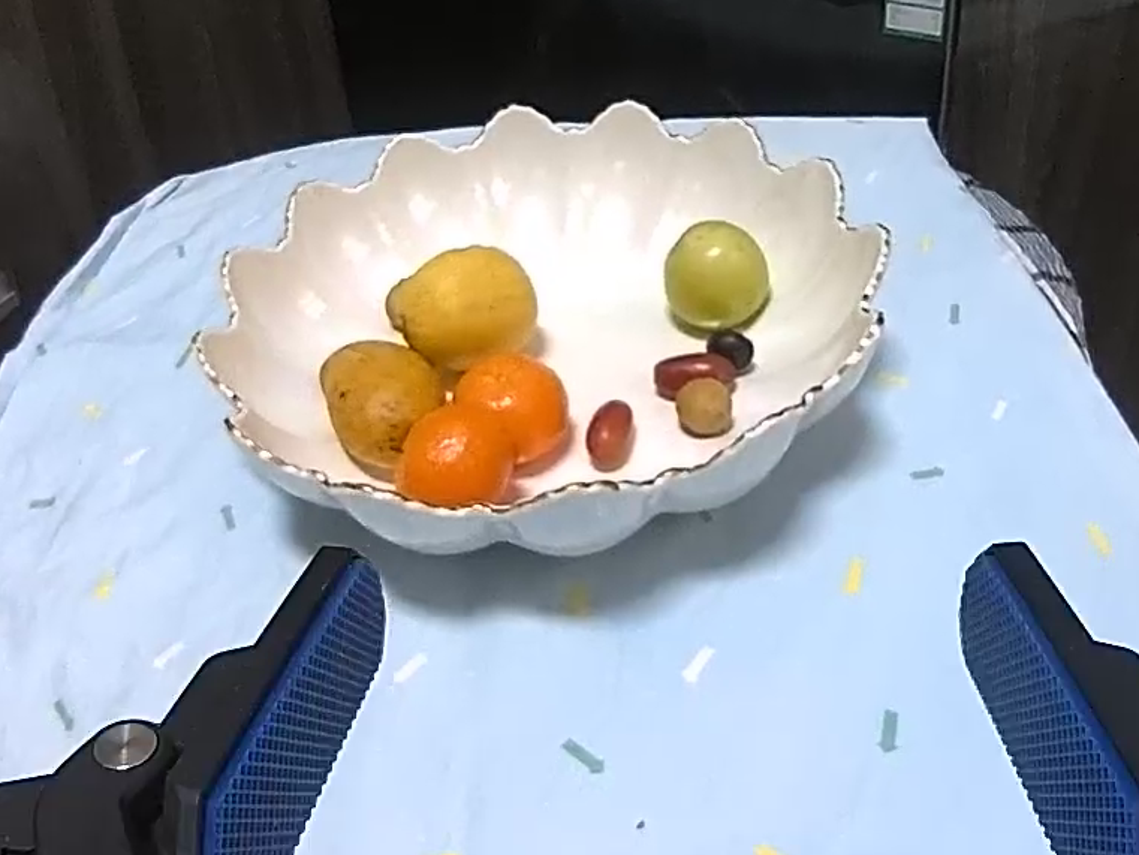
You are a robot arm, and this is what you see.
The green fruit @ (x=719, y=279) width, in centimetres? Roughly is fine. roughly 5 cm
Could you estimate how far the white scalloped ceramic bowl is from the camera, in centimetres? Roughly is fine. roughly 48 cm
